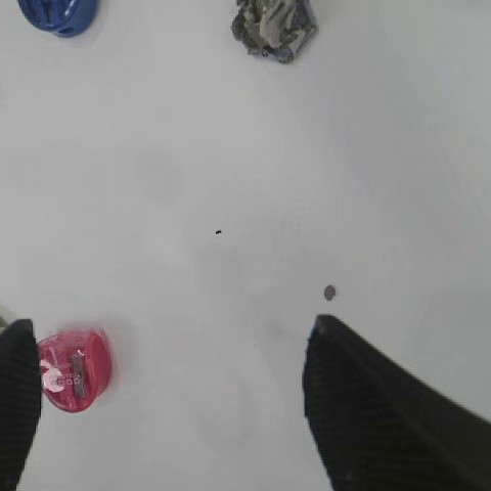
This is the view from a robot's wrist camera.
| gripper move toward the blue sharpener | 46 mm left / 64 mm up / 158 mm forward |
